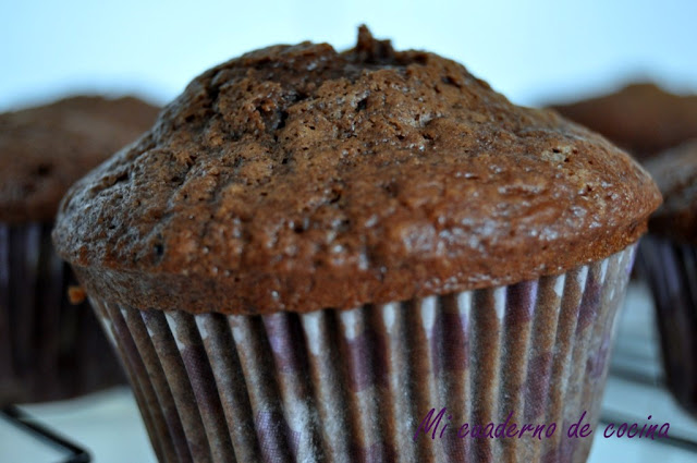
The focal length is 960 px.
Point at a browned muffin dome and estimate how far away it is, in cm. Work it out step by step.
Position in the image: (345, 190)
Endpoints: (62, 203), (642, 172)
Apparent span = √((642 − 62)² + (203 − 172)²) = 581 px
True span ≈ 7.4 cm
Depth = focal length × true span ÷ apparent span = 960 × 7.4 ÷ 581 = 12.2 cm
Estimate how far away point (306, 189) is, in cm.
11.9
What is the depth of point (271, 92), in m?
0.136
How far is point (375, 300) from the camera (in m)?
0.115
